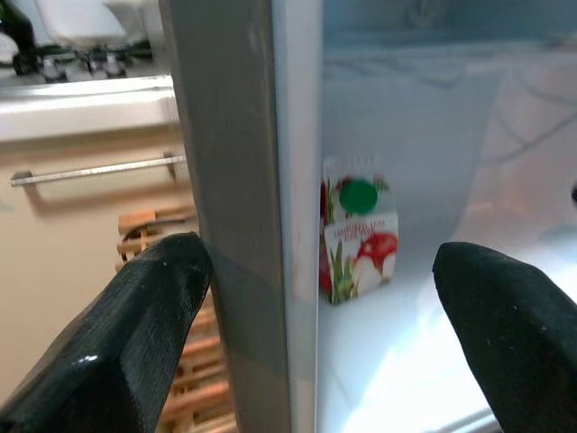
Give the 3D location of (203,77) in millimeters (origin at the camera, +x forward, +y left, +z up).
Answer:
(82, 20, 32)

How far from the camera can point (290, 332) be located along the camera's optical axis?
0.121 m

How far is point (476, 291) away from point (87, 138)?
54.3cm

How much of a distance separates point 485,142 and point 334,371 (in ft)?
1.067

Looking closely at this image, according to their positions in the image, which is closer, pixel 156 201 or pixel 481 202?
pixel 481 202

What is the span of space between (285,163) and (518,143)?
1.422 feet

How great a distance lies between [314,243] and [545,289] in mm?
61

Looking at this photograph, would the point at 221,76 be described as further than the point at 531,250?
No

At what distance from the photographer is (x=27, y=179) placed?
1.614 feet

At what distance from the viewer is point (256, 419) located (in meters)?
0.153

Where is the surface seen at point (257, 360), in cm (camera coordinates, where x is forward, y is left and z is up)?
(12.6, 1.2, -5.0)

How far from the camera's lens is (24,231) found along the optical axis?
523mm

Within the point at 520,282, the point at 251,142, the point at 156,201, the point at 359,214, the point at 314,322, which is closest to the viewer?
the point at 520,282

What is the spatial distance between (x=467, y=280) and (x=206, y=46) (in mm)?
79

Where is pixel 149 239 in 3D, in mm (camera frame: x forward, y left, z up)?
(484, 190, -29)

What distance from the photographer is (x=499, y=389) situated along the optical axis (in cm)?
7.2

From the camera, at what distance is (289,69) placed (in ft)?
0.280

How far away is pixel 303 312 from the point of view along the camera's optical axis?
119mm

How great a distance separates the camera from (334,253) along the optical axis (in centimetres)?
29.5

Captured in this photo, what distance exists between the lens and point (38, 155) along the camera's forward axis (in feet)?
1.587

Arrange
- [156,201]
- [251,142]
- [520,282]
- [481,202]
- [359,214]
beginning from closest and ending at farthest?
[520,282], [251,142], [359,214], [481,202], [156,201]

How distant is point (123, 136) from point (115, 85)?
0.229 ft

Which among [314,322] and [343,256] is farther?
[343,256]
